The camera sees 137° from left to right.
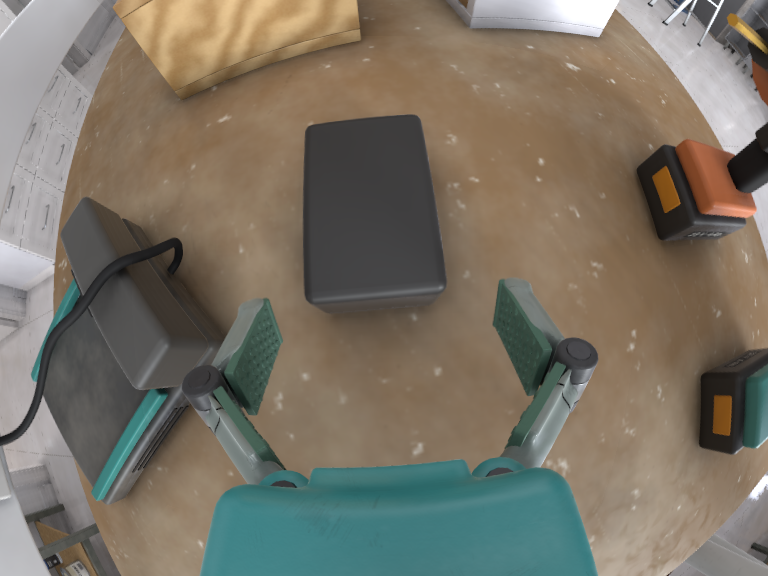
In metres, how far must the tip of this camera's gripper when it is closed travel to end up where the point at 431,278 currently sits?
0.034

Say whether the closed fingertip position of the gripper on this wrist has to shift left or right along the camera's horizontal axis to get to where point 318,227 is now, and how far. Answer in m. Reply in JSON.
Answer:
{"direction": "left", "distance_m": 0.035}

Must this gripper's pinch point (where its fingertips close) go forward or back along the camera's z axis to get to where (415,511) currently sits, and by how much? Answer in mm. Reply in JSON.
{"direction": "back", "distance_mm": 92}

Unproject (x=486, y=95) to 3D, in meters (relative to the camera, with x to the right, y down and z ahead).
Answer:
(0.090, -0.170, 0.238)

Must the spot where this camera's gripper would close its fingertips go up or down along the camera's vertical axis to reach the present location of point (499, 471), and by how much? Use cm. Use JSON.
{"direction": "down", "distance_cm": 3.0}

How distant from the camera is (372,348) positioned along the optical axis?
200mm

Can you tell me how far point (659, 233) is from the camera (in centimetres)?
20.2

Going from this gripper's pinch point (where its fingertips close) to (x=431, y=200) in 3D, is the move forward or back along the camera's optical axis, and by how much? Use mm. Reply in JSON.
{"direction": "forward", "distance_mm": 29}

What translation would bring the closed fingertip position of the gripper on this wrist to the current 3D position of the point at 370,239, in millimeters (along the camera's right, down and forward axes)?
(-7, -34, 25)

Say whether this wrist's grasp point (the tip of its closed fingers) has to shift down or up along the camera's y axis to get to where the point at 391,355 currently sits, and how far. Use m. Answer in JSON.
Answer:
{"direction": "down", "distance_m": 0.033}

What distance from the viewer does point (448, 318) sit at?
202 mm

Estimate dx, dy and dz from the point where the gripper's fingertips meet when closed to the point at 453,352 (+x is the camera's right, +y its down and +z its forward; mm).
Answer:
(44, 31, 62)

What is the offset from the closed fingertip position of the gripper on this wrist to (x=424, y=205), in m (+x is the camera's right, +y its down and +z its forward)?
(0.021, -0.053, 0.028)

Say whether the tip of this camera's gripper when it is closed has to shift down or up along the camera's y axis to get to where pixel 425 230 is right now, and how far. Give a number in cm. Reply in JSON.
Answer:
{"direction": "up", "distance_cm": 3.9}

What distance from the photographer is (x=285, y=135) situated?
235mm

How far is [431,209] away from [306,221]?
6.7 centimetres

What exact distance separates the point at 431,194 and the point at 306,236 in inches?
2.77

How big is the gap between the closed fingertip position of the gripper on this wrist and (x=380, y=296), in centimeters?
2.3

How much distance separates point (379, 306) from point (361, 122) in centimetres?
11.2

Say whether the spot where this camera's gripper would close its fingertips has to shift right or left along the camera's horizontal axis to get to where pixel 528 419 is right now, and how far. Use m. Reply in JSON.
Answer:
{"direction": "right", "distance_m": 0.036}
